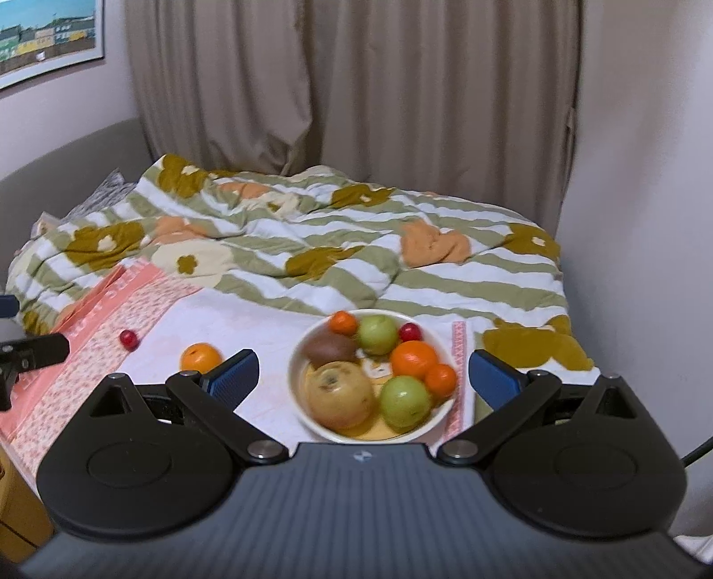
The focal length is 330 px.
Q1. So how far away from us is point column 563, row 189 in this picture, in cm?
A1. 115.2 centimetres

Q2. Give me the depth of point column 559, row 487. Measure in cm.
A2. 4.0 centimetres

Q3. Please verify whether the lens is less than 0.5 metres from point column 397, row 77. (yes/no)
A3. no

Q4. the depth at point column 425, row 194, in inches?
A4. 52.2 inches

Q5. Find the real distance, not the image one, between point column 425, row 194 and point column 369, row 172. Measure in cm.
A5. 34.0 centimetres

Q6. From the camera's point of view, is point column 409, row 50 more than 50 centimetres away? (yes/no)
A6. yes

